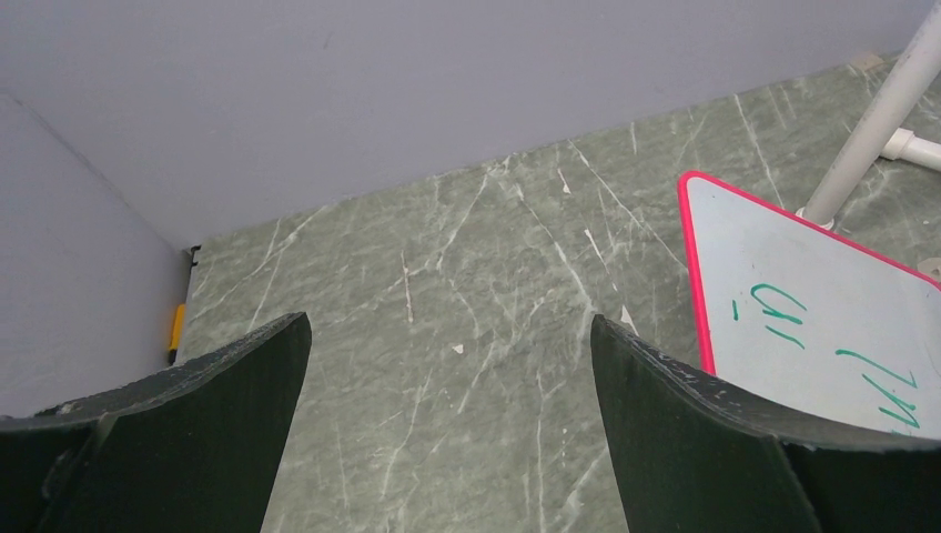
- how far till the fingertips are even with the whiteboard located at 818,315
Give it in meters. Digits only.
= 0.108
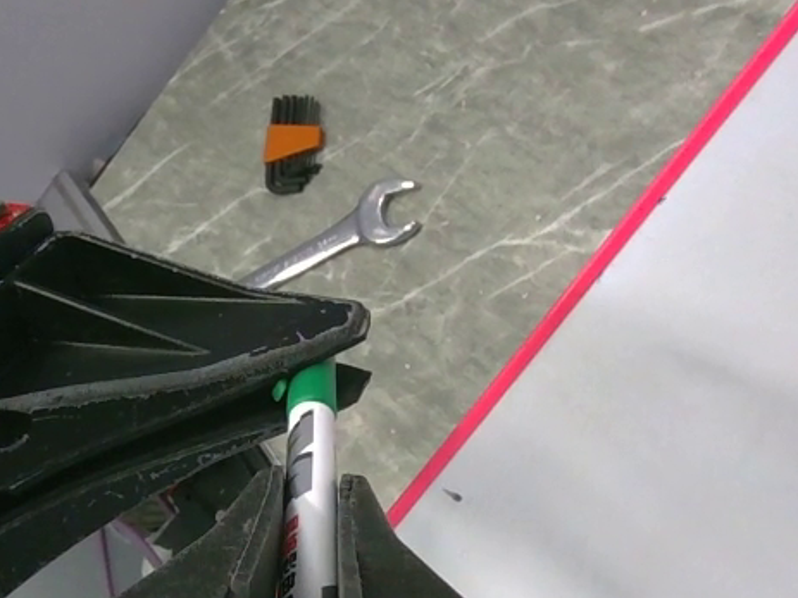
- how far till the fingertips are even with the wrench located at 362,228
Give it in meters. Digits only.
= 0.346
